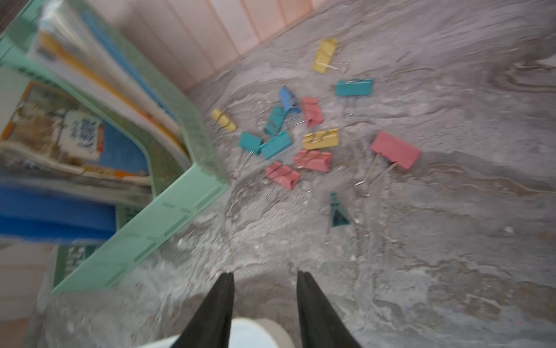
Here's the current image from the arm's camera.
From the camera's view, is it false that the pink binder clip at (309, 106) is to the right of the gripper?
no

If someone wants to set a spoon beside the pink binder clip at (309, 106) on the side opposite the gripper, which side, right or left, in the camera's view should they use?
right

